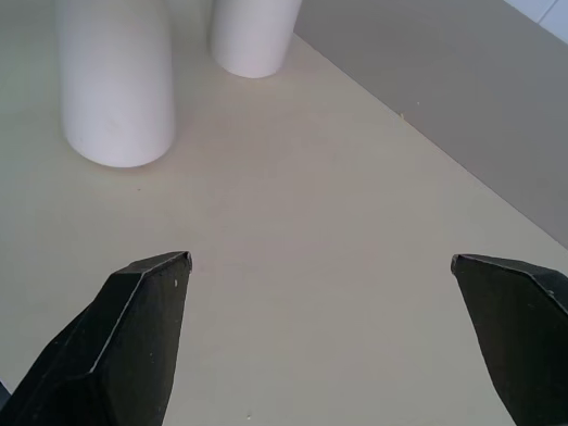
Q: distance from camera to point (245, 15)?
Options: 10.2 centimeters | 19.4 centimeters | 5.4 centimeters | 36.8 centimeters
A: 36.8 centimeters
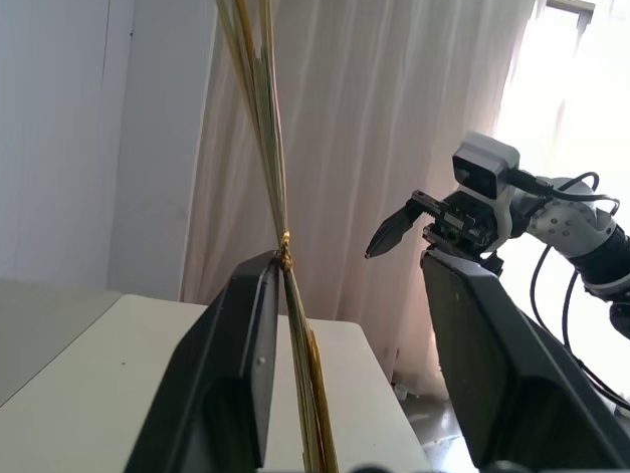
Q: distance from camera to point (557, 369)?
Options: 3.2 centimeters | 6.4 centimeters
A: 6.4 centimeters
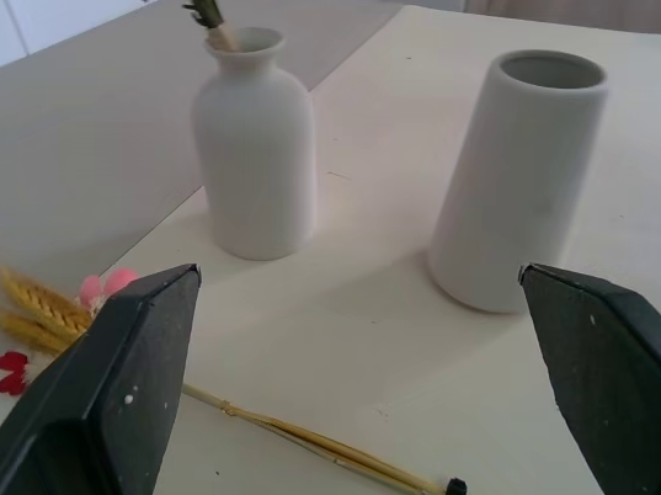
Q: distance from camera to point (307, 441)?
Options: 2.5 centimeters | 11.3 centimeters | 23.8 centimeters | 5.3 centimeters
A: 23.8 centimeters
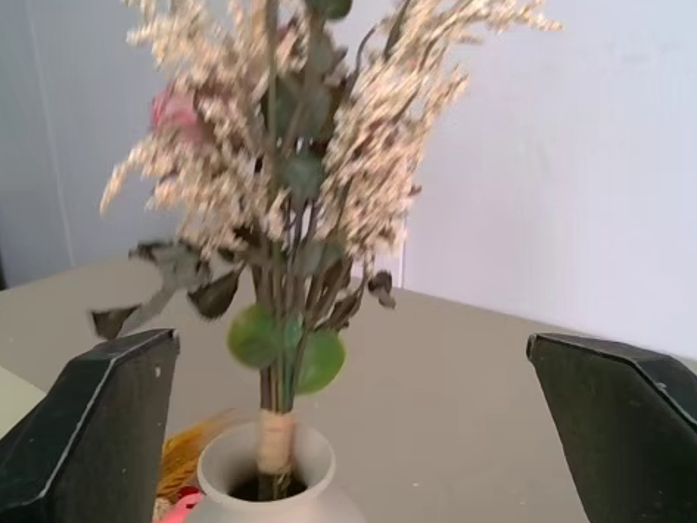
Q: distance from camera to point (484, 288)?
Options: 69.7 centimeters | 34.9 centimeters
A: 69.7 centimeters
